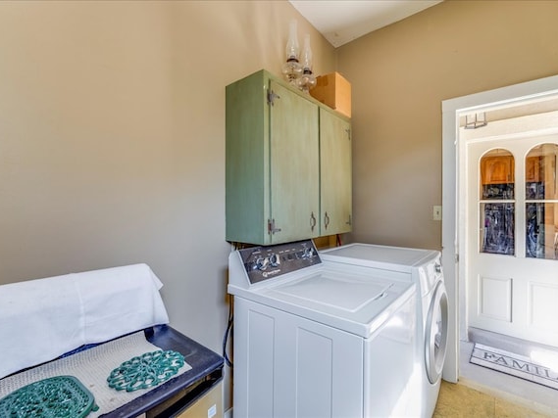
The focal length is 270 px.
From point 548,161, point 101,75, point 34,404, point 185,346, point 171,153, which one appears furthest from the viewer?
point 548,161

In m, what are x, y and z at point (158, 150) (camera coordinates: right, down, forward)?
(-0.58, -0.28, 1.30)

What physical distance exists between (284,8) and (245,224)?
1706 millimetres

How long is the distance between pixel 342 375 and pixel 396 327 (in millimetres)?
340

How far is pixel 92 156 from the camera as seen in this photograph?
43.1 inches

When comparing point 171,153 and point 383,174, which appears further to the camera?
point 383,174

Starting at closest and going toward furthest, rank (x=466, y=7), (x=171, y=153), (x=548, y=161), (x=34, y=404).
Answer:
1. (x=34, y=404)
2. (x=171, y=153)
3. (x=466, y=7)
4. (x=548, y=161)

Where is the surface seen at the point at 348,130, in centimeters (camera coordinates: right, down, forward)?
(57, -63, 213)

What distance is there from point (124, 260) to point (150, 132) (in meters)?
0.60

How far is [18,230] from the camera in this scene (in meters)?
0.94

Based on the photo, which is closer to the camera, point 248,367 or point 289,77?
point 248,367

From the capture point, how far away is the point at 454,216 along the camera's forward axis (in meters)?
1.92

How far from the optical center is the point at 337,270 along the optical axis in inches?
65.0

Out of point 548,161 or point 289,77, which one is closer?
point 289,77

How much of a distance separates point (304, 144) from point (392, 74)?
124 cm

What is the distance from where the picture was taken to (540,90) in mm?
1624

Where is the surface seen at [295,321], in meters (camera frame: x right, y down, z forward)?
(0.07, 0.47, 1.11)

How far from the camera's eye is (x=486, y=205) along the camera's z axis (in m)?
2.81

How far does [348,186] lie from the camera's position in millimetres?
2162

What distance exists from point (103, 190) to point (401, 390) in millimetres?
1563

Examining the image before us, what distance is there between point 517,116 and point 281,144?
8.58 feet

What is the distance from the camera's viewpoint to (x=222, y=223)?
5.17 ft

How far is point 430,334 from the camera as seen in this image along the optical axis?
1.38 metres
